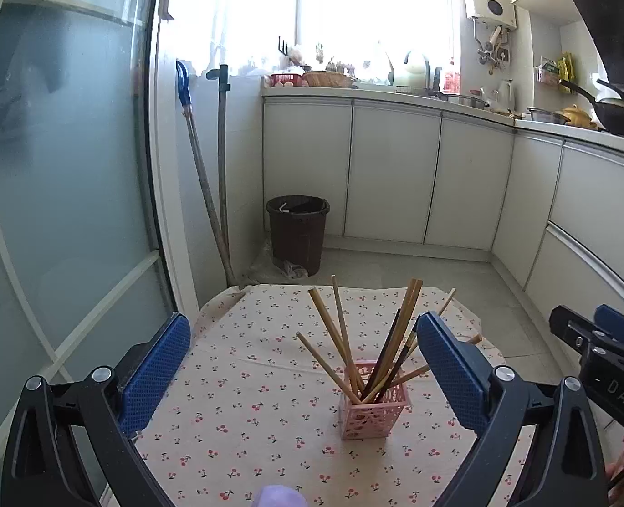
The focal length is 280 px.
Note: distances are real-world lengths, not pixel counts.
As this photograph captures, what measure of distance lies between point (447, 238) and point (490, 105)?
0.82m

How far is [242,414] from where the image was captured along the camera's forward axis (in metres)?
0.36

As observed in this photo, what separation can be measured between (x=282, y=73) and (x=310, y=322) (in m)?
1.15

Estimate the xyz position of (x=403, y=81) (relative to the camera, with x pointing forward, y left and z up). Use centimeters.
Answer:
(135.3, -54.2, 99.4)

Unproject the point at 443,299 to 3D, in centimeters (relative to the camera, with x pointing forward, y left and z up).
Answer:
(62.3, -31.8, -11.3)

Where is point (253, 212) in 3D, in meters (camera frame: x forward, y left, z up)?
(1.202, 0.258, 0.178)

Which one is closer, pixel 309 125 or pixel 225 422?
pixel 225 422

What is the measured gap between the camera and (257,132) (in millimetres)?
1120

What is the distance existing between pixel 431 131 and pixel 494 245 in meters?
0.68

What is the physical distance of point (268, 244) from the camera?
1.17 meters

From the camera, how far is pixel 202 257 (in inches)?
29.80

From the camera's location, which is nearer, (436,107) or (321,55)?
(436,107)

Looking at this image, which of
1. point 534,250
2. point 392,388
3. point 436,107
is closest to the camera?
point 392,388

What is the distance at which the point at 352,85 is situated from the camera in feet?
4.05

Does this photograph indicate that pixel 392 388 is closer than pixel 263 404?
Yes

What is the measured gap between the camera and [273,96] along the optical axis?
1.10m

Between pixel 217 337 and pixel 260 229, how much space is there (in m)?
0.85

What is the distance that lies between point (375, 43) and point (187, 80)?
151.1cm

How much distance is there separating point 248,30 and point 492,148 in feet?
3.87

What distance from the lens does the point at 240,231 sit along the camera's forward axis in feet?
3.54

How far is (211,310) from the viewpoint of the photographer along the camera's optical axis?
584mm

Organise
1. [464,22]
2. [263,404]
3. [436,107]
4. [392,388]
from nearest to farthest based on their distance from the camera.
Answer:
[392,388]
[263,404]
[436,107]
[464,22]

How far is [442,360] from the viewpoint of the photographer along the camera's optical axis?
88 millimetres
